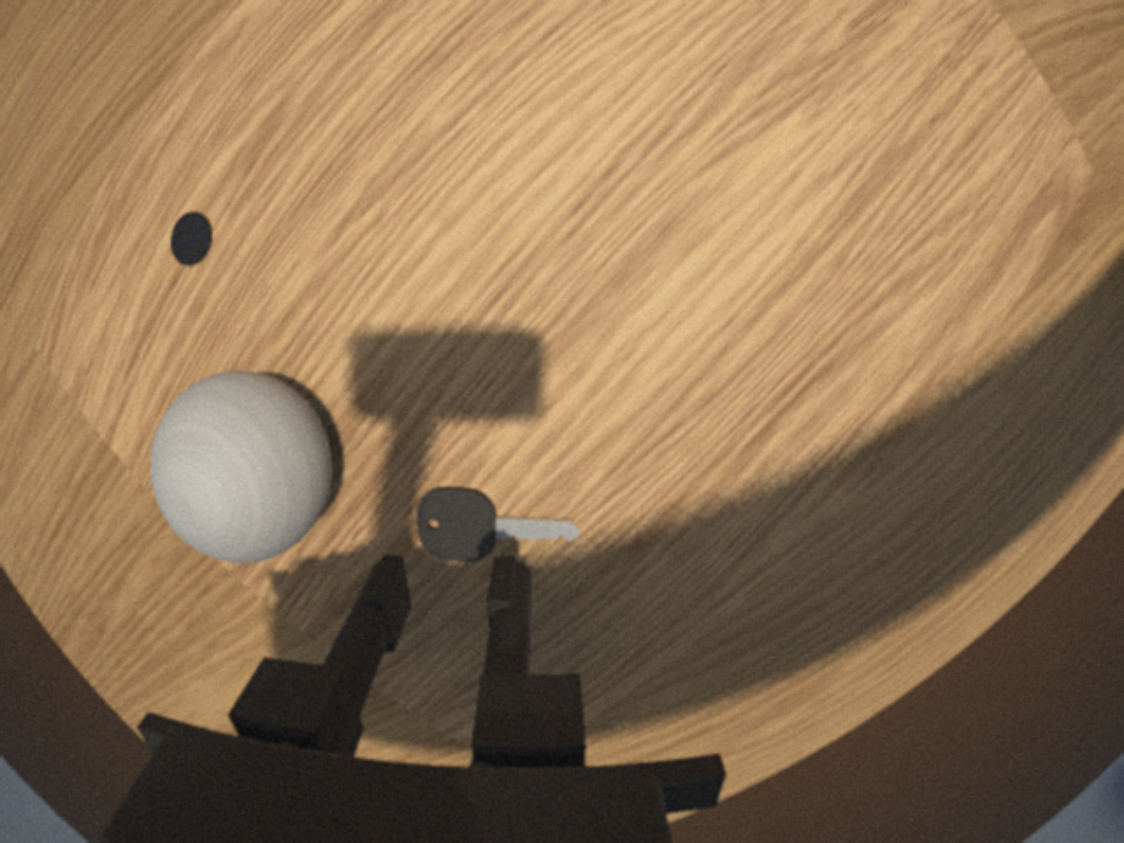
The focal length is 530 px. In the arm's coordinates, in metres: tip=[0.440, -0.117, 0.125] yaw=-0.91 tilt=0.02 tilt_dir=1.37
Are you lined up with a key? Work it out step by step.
Key: pixel (476, 524)
Spot straight below the gripper: (465, 539)
Offset right in the picture ≈ 0.004 m
Offset up in the picture ≈ 0.006 m
Picture right, in the arm's axes = (cos(yaw), sin(yaw)) = (cos(-0.91), sin(-0.91)) = (0.614, -0.790)
Picture up, in the arm's axes = (-sin(yaw), cos(yaw)) = (0.790, 0.614)
Move = offset right × picture right + offset up × picture up = 0.004 × (0.614, -0.790) + 0.006 × (0.790, 0.614) = (0.007, 0.001) m
Target = tip + move = (0.440, -0.117) + (0.007, 0.001) = (0.447, -0.116) m
Distance to move = √(0.007² + 0.001²) = 0.007 m
Lined up (within 0.02 m)? 0.007 < 0.02, so yes
